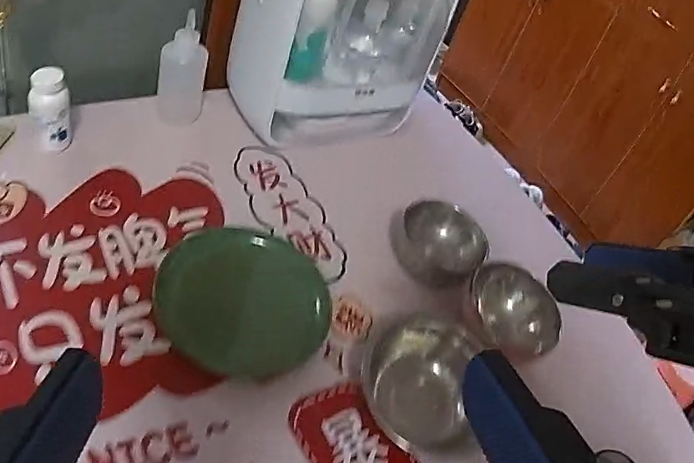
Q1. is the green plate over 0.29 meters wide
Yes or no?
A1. No

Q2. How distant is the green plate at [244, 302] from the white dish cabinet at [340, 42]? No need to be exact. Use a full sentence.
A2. As the crow flies, the white dish cabinet to the green plate is 0.36 meters.

